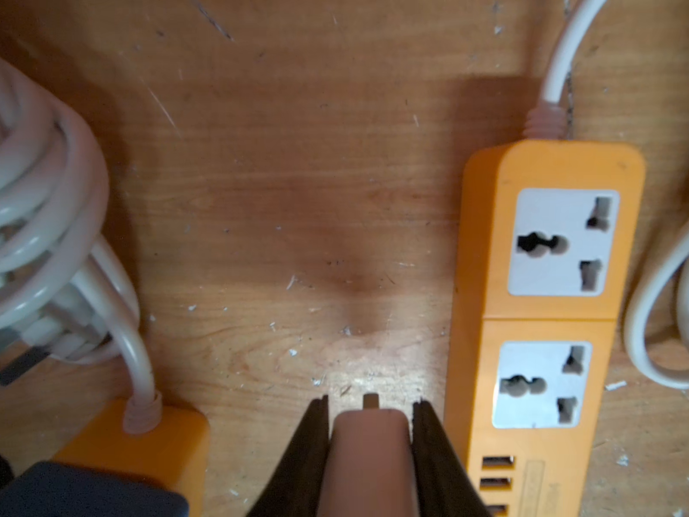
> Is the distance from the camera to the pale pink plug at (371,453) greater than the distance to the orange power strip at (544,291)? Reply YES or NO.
NO
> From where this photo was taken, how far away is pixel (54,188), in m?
0.094 meters
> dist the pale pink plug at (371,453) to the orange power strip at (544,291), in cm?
7.5 centimeters
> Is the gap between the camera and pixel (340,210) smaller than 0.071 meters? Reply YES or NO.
NO
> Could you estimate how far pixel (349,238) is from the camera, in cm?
12.5 centimeters
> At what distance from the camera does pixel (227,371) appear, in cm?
14.2 centimeters
